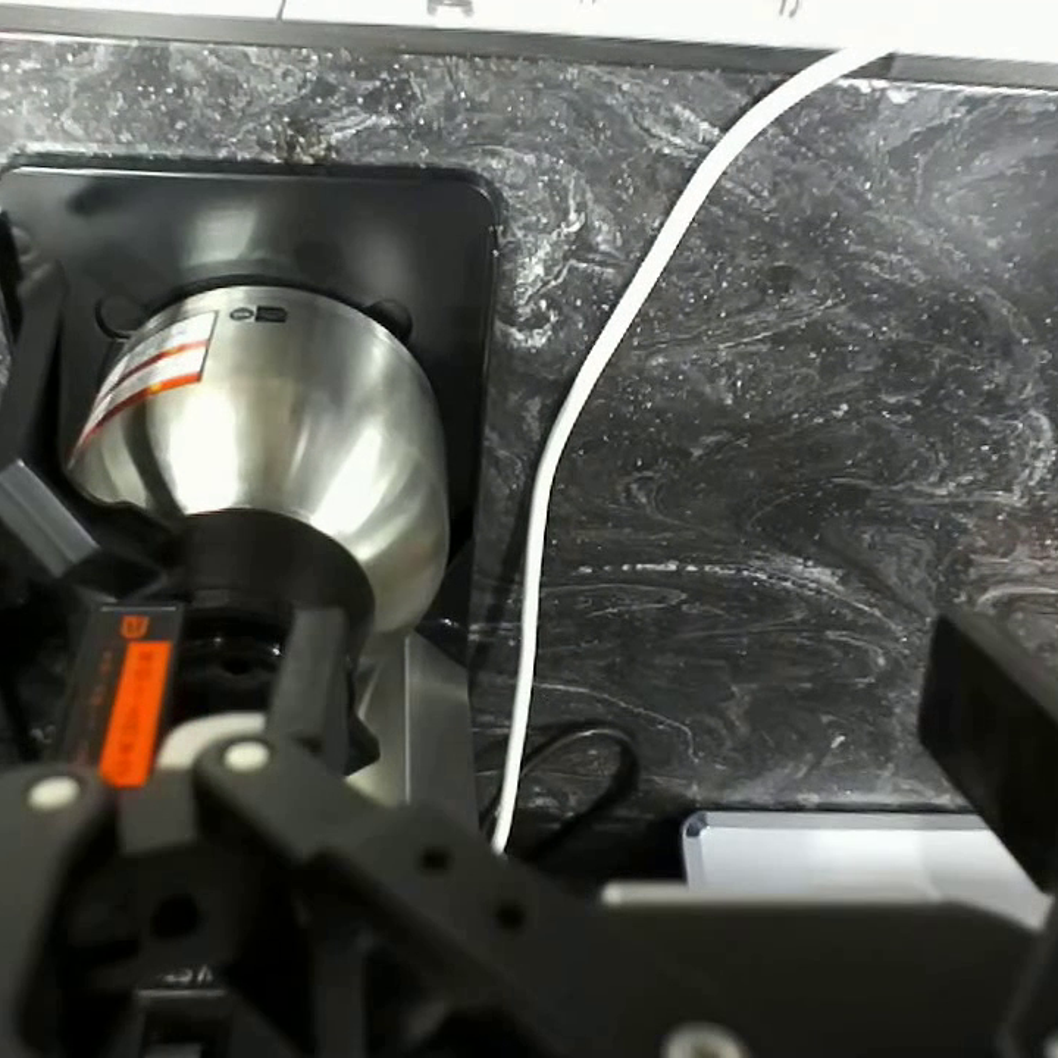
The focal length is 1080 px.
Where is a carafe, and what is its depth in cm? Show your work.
Pixel: (281, 426)
Edges: (114, 365), (449, 533)
Size in pixels = √((449 - 114)² + (533 - 365)²) = 375 px
Real size ≈ 16.1 cm
Distance = focal length · real size / size in pixels = 1080 · 16.1 / 375 = 46.4 cm
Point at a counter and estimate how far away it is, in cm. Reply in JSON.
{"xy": [875, 441], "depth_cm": 58.1}
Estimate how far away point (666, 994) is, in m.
0.074
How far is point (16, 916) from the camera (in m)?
0.091
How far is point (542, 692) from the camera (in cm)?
70.8
